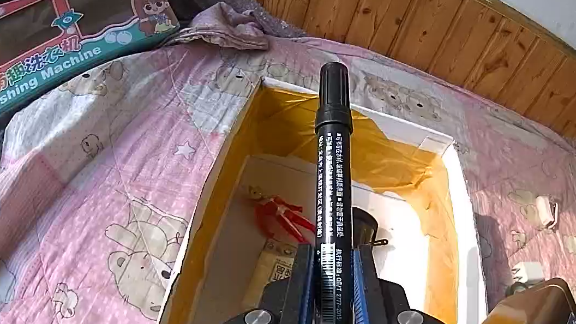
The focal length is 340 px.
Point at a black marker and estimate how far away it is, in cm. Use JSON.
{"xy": [333, 179], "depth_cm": 12.8}
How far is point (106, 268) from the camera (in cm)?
26.6
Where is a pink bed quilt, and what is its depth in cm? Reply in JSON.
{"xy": [60, 212], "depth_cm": 28.0}
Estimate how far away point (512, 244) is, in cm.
45.2
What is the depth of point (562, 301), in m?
0.128
